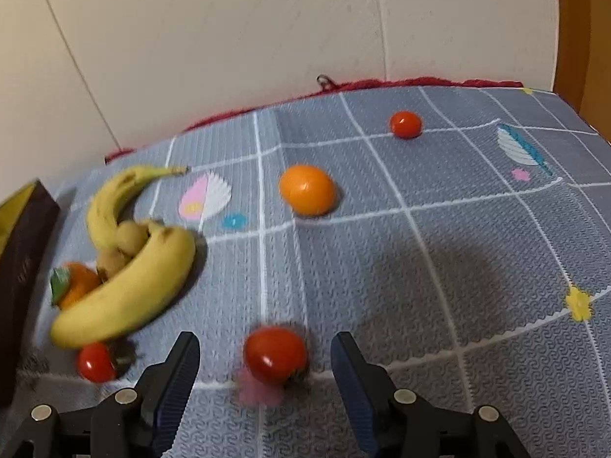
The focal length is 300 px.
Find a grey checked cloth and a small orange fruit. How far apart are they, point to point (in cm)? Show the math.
Grey checked cloth: pixel (451, 252), depth ~ 16.5 cm
Small orange fruit: pixel (307, 188), depth ~ 19.0 cm
Difference across the image ~ 10.0 cm
Depth difference = 19.0 - 16.5 = 2.5 cm
Straight-line distance = sqrt(difference across the image**2 + depth difference**2) = sqrt(10.0**2 + 2.5**2) = 10.3 cm
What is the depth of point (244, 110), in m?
0.353
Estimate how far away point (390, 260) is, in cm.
17.3
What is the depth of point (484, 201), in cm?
18.0
